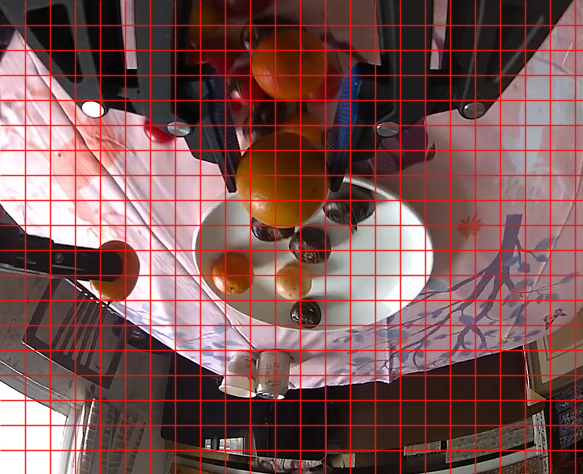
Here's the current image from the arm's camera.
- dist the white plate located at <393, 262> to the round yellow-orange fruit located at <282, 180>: 0.253 m
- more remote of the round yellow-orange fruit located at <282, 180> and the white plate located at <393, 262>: the white plate
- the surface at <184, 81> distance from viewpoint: 0.066 m
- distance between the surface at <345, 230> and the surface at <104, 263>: 0.224 m
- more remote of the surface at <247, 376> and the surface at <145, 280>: the surface at <247, 376>
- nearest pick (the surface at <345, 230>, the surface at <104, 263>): the surface at <104, 263>
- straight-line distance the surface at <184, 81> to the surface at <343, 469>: 1.473 m
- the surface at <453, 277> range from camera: 0.338 m
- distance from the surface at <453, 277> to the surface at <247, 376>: 0.409 m
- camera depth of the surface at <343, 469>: 1.005 m
